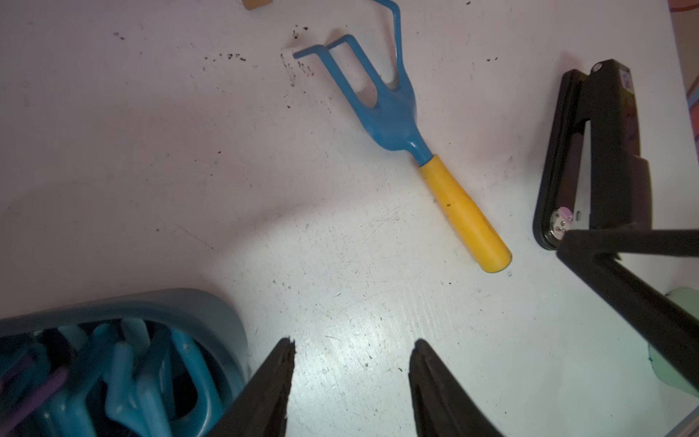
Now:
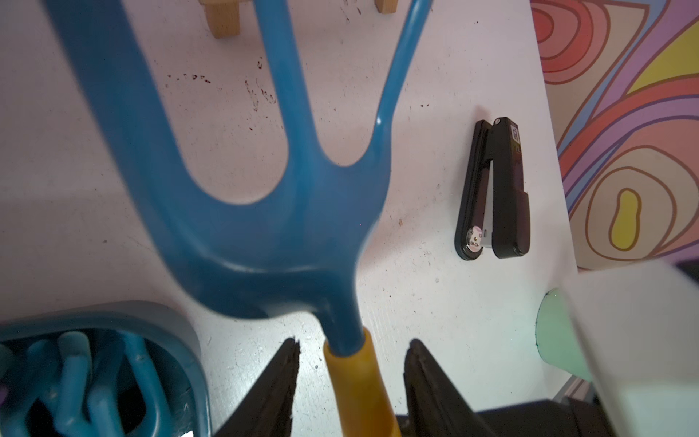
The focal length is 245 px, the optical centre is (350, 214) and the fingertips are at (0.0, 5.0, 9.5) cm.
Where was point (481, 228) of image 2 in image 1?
[571, 210]
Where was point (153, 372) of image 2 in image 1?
[201, 361]
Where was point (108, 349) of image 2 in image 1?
[156, 337]
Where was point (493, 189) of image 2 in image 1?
[591, 158]
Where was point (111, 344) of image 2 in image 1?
[159, 332]
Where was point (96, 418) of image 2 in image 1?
[143, 407]
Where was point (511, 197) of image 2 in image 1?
[622, 162]
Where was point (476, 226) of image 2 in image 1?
[564, 207]
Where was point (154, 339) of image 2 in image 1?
[196, 331]
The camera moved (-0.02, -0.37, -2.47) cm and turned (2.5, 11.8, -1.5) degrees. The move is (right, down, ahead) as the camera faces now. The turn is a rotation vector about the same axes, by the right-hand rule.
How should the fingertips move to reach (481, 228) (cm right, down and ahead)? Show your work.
Same point in image 1: (571, 210)
Lens distortion: small
With the camera's turn undone = (571, 210) rotated by (-2.5, -11.8, 1.5) degrees = (493, 225)
Disparity in x = 493 - 481 = 12 px
Pixels from centre = 493 - 350 = 143 px
Depth = (focal length · move right - pixels from centre · move ahead) / disparity = (245 · (-0.02) - 143 · (-2.47)) / 12 = (-4.9 - (-353.21)) / 12 = 348.31 / 12 = 29.0 cm
Right of the camera ≈ 15.5 cm
Down from the camera ≈ 1.5 cm
Offset = (right, down, depth) - fingertips = (15.5, 1.5, 29.0) - (0.0, 5.0, 9.5) = (15.5, -3.5, 19.5) cm
If I closed now, would that point be between the fingertips? no
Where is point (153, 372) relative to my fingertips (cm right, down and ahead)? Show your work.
Same point in image 1: (201, 361)
Lens distortion: small
With the camera's turn undone = (201, 361) rotated by (-2.5, -11.8, 1.5) degrees = (109, 398)
Disparity in x = 109 - 153 = -44 px
Pixels from centre = 109 - 350 = -241 px
Depth = (focal length · move right - pixels from centre · move ahead) / disparity = (245 · (-0.02) - (-241) · (-2.47)) / (-44) = (-4.9 - 595.27) / (-44) = -600.17 / (-44) = 13.6 cm
Right of the camera ≈ -11.0 cm
Down from the camera ≈ 8.2 cm
Offset = (right, down, depth) - fingertips = (-11.0, 8.2, 13.6) - (0.0, 5.0, 9.5) = (-11.0, 3.2, 4.1) cm
If I closed now, would that point be between the fingertips? no
